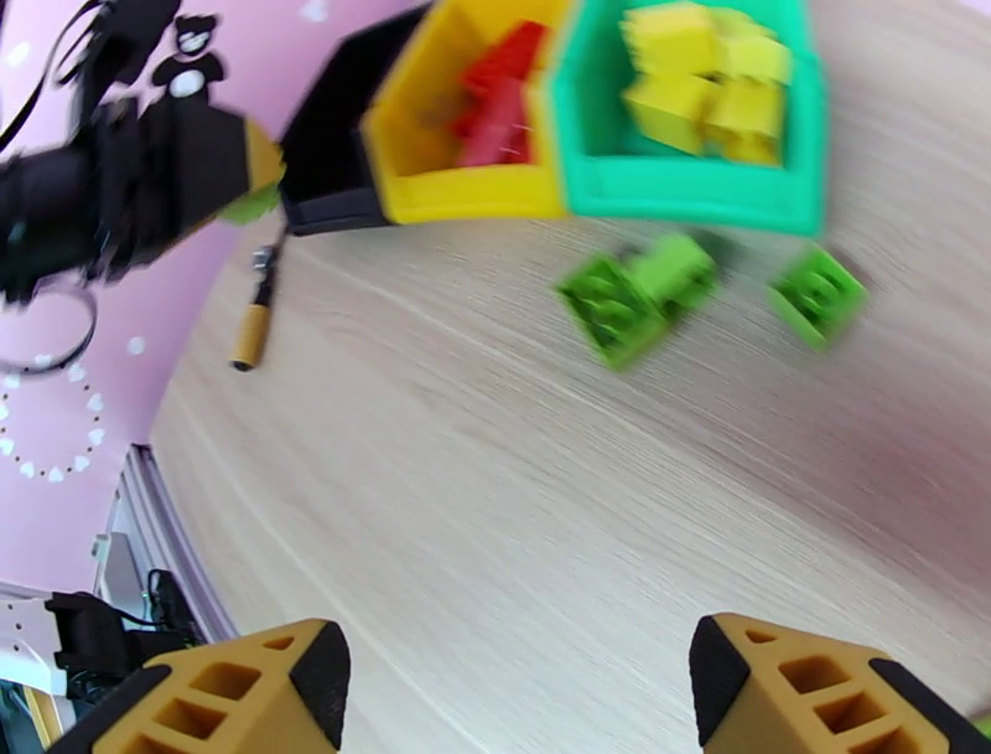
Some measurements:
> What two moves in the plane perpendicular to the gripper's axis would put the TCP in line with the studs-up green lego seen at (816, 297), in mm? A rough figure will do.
It's 126mm to the right and 33mm up.
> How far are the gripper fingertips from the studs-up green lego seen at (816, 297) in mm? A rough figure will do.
It's 183mm.
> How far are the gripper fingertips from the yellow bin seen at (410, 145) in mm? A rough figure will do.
It measures 291mm.
